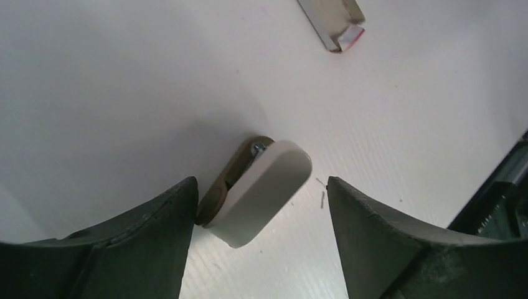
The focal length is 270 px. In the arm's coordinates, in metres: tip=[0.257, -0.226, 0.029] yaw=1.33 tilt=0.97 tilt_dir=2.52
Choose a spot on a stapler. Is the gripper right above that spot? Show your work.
Stapler: pixel (261, 190)
Going straight down, the gripper lands at: (262, 182)
Error right in the image: about -0.009 m
Error up in the image: about -0.001 m
Image right, in the arm's axes = (cos(yaw), sin(yaw)) = (cos(1.33), sin(1.33)) = (0.238, 0.971)
Image up, in the arm's axes = (-sin(yaw), cos(yaw)) = (-0.971, 0.238)
Move = error right * image right + error up * image up = -0.009 * (0.238, 0.971) + (-0.001) * (-0.971, 0.238) = (-0.001, -0.009) m
Goal = tip + move = (0.257, -0.226) + (-0.001, -0.009) = (0.256, -0.235) m
Length of the move = sqrt((-0.001)^2 + (-0.009)^2) = 0.009 m
Lined up (within 0.02 m)? 0.009 < 0.02, so yes
